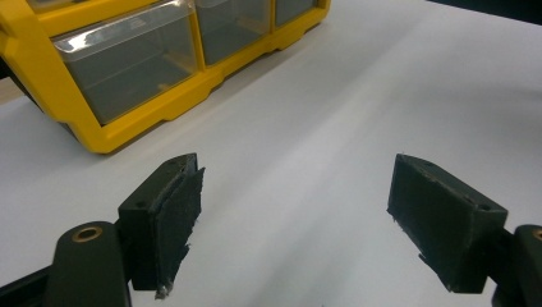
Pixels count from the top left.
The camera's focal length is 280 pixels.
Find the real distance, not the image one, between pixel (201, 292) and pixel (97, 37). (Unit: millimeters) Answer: 190
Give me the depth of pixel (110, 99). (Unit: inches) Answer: 9.2
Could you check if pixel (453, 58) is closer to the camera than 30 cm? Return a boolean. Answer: False
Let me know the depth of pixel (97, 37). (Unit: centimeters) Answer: 19.5
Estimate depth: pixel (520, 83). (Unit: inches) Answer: 13.7
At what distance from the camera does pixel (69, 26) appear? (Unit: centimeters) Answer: 18.1
